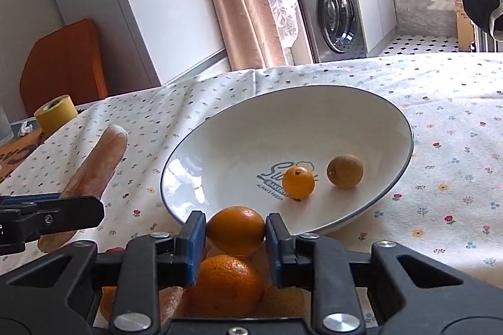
Q: Please compare the yellow tape roll at (56, 113) and the brown fruit at (345, 171) and say which is nearer to the camera.
A: brown fruit
Q: What's the actual width across the brown fruit at (345, 171) (centimetres)? No need to be exact. Leave out the unit.
A: 3
Q: Calculate the distance from the plate at (236, 156) to the orange at (233, 229). Give it in centimetres. No need to be exact. Leave out the unit.
A: 21
